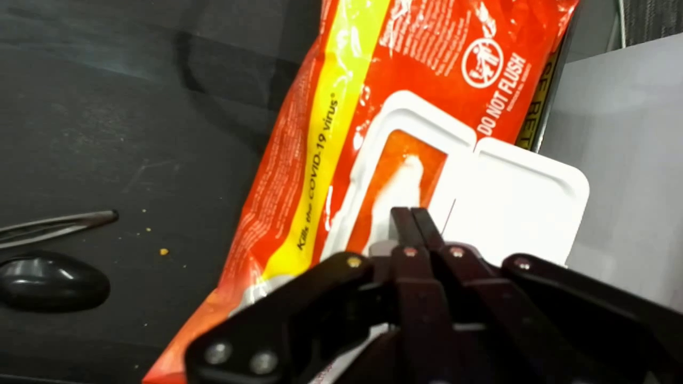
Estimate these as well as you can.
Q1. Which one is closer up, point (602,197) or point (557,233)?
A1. point (557,233)

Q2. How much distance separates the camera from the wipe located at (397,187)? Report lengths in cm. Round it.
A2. about 20 centimeters

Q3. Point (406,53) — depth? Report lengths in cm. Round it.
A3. about 18 centimeters

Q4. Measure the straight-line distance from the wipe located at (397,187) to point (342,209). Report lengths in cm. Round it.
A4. about 3 centimeters

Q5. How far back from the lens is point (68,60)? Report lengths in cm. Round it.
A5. about 22 centimeters

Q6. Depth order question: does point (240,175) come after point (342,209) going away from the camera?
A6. yes

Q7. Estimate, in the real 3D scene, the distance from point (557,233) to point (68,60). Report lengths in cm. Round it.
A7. about 28 centimeters

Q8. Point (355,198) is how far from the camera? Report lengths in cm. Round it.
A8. about 18 centimeters

